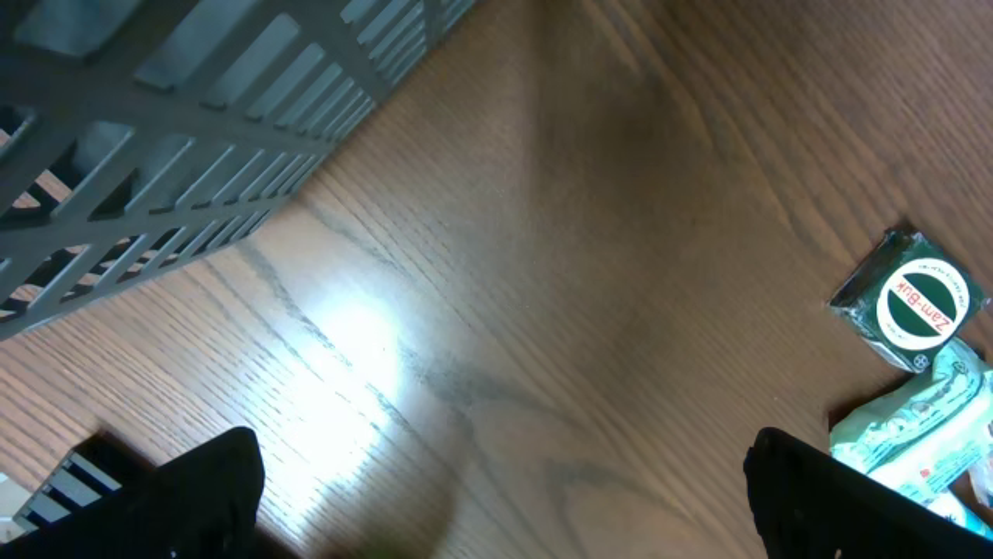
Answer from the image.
1. sideways move needed to align with the pale green packet at pixel (902,416)? In cm, please.
right 24.6
2. Robot, how far are your fingertips from the green Zam-Buk box at pixel (908,297)? In cm, please. Digits only.
31.8
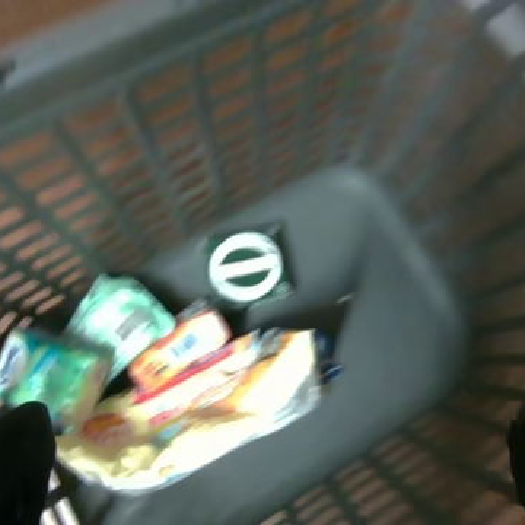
3. sideways move needed to align with the teal packet at pixel (120,320)? In cm, please.
left 11.9
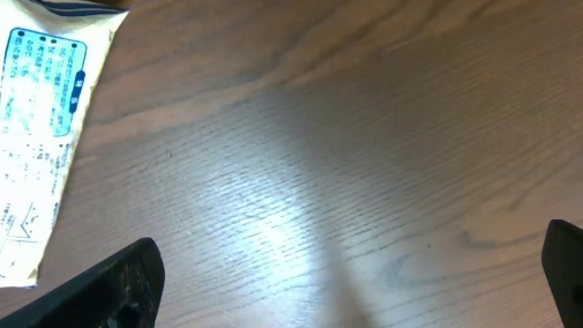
4. sideways move needed to align with the white pouch at pixel (43,32)? In cm, please.
left 15.8
